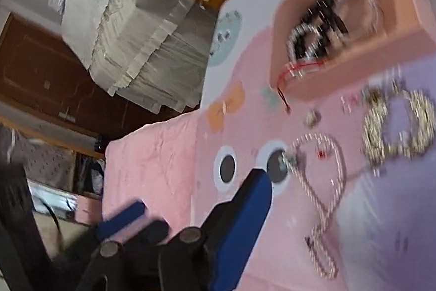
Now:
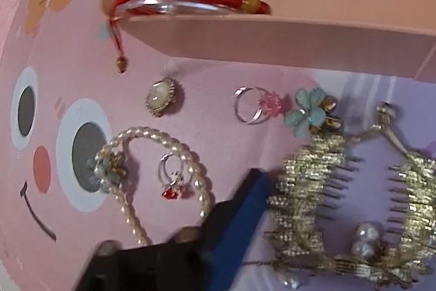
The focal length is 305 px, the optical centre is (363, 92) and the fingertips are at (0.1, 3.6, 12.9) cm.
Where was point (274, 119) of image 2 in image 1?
[358, 106]
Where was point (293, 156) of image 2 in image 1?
[366, 117]
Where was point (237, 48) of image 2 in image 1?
[333, 82]
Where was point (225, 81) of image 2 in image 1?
[335, 99]
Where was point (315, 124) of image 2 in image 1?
[370, 99]
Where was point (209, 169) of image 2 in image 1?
[337, 139]
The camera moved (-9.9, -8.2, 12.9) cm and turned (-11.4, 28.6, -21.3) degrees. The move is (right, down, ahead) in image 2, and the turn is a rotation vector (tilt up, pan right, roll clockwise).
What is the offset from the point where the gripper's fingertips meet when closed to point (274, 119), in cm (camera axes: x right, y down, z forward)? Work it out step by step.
Same point in image 1: (358, 106)
Lens distortion: small
Without the rotation = (358, 106) rotated by (11.4, -28.6, 21.3) degrees = (199, 7)
Shift in y = 7 - 119 = -112 px
Pixels from centre = 7 - 92 = -85 px
Depth = (focal length * move down - pixels from centre * move ahead) / shift = (305 * (-8.2) - (-85) * 12.9) / (-112) = (-2501 - (-1096.5)) / (-112) = -1404.5 / (-112) = 12.5 cm
Right of the camera: about -3.8 cm
Down from the camera: about 1.2 cm
Offset = (right, down, depth) - fingertips = (-3.8, 1.2, 12.5) - (0.1, 3.6, 12.9) = (-3.9, -2.4, -0.4) cm
Would closing now pinch that exact spot? no
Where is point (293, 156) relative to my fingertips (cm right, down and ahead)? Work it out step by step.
Same point in image 1: (366, 117)
Lens distortion: small
Without the rotation = (366, 117) rotated by (11.4, -28.6, 21.3) degrees = (205, 23)
Shift in y = 23 - 156 = -133 px
Pixels from centre = 23 - 92 = -69 px
Depth = (focal length * move down - pixels from centre * move ahead) / shift = (305 * (-8.2) - (-69) * 12.9) / (-133) = (-2501 - (-890.1)) / (-133) = -1610.9 / (-133) = 12.1 cm
Right of the camera = (x - centre x) * depth / focal length = (293 - 363) * 12.1 / 305 = -2.8 cm
Down from the camera = (y - centre y) * depth / focal length = (156 - 92) * 12.1 / 305 = 2.5 cm
Offset = (right, down, depth) - fingertips = (-2.8, 2.5, 12.1) - (0.1, 3.6, 12.9) = (-2.9, -1.1, -0.8) cm
Would closing now pinch that exact spot? maybe
